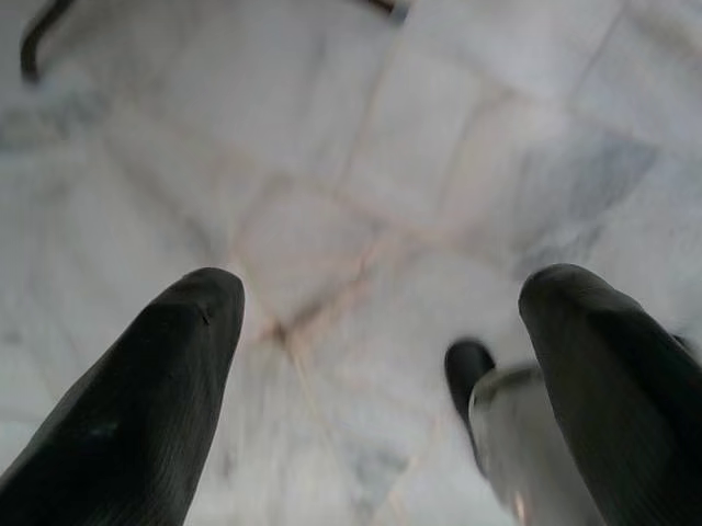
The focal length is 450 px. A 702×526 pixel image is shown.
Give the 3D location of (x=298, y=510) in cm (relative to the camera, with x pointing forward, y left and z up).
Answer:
(63.3, 7.9, -35.3)

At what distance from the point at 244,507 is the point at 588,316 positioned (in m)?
0.695

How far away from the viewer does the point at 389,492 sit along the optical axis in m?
0.616

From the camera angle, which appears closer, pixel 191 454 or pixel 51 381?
pixel 191 454

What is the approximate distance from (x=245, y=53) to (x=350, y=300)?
0.495 metres

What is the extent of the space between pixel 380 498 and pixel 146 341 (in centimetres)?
63.8

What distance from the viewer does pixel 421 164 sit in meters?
0.643

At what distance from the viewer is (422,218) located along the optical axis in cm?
63.7

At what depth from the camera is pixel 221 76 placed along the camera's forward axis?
0.800 metres

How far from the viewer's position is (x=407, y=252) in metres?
0.636

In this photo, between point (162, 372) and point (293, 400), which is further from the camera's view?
point (293, 400)

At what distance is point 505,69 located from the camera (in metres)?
0.640

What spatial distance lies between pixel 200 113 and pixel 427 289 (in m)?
0.510

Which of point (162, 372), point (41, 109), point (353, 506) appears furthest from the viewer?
point (41, 109)

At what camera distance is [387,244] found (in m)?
0.640

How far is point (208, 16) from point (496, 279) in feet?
2.354

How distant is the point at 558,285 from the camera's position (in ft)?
0.292

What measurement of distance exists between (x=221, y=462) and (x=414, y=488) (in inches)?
11.09

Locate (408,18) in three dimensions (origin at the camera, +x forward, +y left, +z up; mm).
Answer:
(666, -82, 370)

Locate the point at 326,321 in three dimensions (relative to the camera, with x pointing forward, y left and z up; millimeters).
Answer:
(645, 40, -85)

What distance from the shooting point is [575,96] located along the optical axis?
626 mm

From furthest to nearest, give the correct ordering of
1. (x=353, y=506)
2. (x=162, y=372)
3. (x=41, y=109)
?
(x=41, y=109), (x=353, y=506), (x=162, y=372)

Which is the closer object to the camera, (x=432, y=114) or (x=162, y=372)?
(x=162, y=372)
